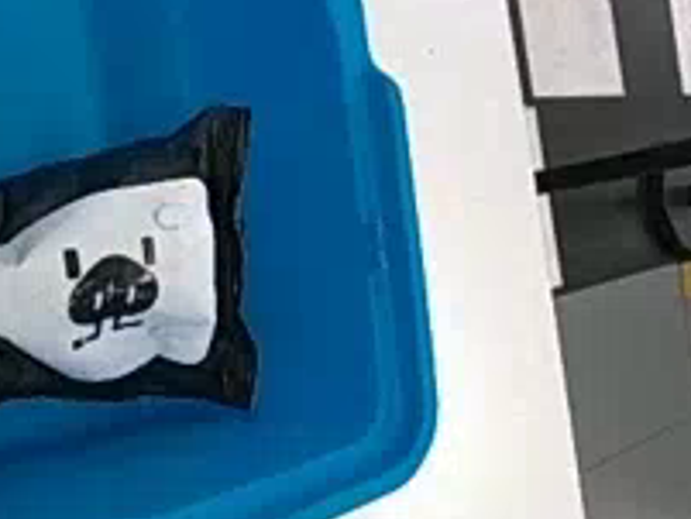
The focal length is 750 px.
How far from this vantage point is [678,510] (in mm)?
2050

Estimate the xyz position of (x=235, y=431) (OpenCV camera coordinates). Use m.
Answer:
(-0.034, 0.053, 0.225)

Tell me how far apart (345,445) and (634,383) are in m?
1.894

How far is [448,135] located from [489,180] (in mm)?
34

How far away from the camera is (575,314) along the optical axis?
1.803m

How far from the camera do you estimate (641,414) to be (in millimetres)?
1957

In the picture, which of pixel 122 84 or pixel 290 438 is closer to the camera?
pixel 290 438

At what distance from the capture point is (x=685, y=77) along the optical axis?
229.7 cm

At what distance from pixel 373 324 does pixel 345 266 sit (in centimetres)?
2.0

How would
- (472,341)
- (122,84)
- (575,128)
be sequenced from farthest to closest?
1. (575,128)
2. (472,341)
3. (122,84)

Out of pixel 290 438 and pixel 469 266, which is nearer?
pixel 290 438

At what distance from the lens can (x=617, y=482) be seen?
186.1 centimetres

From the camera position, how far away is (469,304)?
358 mm

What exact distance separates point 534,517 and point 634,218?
179.1cm

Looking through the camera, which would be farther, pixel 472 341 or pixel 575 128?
pixel 575 128

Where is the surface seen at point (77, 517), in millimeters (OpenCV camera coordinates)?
(-62, 60, 163)

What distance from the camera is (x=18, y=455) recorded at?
0.207 metres

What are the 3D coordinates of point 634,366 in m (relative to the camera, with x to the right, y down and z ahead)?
(0.694, 0.264, 1.960)

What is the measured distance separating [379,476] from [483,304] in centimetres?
17.3

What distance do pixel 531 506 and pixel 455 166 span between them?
0.168m

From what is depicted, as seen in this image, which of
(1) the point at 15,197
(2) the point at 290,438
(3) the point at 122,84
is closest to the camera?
(1) the point at 15,197

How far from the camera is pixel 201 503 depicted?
0.570ft

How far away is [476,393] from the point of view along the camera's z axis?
0.355 metres
